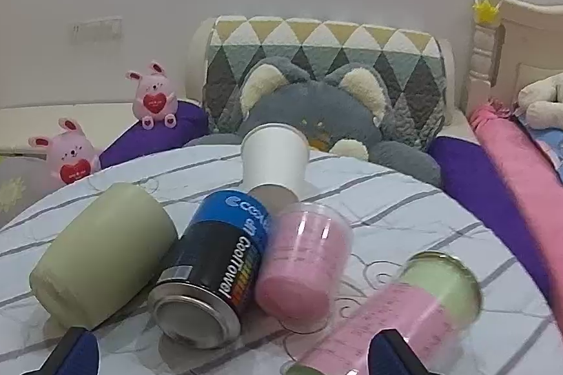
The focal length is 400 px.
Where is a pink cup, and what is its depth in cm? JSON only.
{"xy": [311, 239], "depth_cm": 26.3}
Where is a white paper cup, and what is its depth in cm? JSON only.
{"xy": [276, 152], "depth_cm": 36.4}
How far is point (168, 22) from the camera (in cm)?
116.4
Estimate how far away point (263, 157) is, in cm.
36.3
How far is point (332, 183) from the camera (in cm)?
42.1
